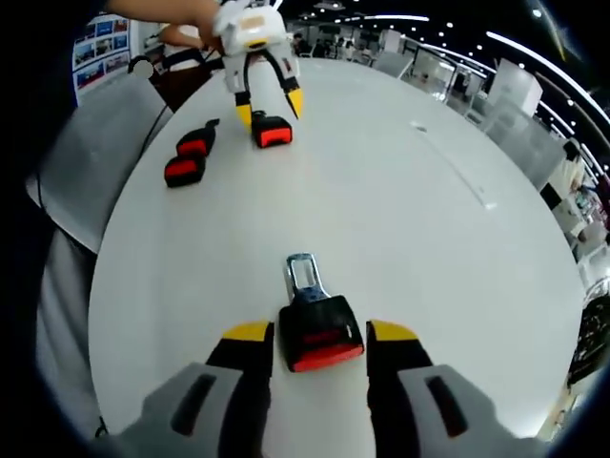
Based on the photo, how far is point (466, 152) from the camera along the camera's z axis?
0.378m

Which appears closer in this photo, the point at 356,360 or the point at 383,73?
the point at 356,360

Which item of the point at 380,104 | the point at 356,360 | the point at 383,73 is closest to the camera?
the point at 356,360

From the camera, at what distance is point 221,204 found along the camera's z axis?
201 millimetres

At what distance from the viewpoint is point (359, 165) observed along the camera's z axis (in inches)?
10.26

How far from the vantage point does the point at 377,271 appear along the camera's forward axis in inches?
6.76

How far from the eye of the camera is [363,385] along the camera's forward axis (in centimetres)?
11.5

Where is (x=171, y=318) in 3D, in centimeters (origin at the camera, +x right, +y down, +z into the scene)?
(-11.7, 7.0, 12.8)

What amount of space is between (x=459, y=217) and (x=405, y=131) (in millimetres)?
244

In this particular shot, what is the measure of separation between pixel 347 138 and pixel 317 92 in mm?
303

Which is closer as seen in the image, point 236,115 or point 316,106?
point 236,115

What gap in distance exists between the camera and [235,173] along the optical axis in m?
0.232

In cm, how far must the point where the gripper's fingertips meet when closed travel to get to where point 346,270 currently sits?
6.0

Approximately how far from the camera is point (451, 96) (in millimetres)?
3357

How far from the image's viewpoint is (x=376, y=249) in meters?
0.184

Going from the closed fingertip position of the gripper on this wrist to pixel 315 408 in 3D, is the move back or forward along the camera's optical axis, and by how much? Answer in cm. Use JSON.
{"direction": "back", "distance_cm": 2.2}

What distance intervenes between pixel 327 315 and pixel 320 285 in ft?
0.130

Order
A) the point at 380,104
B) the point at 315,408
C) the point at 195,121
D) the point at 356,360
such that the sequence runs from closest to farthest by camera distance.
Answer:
the point at 315,408
the point at 356,360
the point at 195,121
the point at 380,104

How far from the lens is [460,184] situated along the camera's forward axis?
0.903 ft

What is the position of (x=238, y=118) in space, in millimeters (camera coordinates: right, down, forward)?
(-142, -227, 333)

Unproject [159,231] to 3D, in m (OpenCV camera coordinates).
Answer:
(-0.164, -0.003, 0.174)

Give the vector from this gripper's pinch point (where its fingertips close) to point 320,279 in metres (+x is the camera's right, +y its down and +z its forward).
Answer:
(0.004, -0.025, 0.037)

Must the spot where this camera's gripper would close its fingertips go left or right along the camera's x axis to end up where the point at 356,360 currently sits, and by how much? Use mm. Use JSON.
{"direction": "right", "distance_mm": 30}

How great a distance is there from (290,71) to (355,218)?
8.85 inches

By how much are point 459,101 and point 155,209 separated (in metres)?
5.937

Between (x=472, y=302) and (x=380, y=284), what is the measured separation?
11.5cm

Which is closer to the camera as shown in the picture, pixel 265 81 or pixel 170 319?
pixel 170 319
